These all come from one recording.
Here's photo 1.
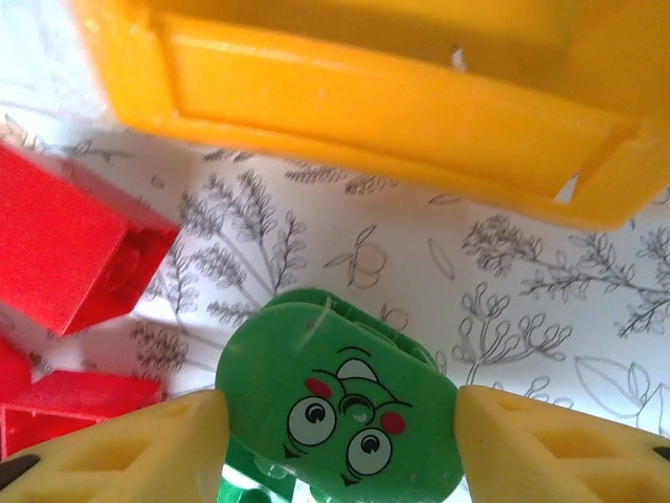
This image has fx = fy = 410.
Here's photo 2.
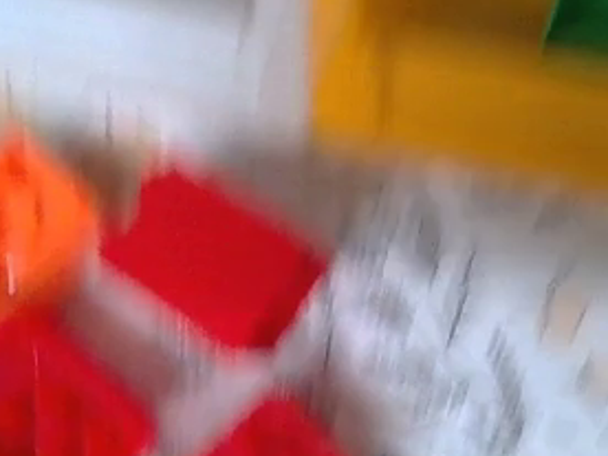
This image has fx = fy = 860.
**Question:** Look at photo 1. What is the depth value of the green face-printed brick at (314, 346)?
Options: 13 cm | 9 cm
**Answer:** 9 cm

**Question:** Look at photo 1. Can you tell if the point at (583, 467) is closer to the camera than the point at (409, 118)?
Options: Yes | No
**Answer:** Yes

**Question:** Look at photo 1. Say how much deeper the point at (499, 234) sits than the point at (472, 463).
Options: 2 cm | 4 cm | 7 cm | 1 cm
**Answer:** 4 cm

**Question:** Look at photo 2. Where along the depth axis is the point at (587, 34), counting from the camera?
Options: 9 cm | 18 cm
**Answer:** 18 cm

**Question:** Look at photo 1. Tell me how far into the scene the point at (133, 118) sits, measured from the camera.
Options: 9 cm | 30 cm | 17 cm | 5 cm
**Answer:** 9 cm

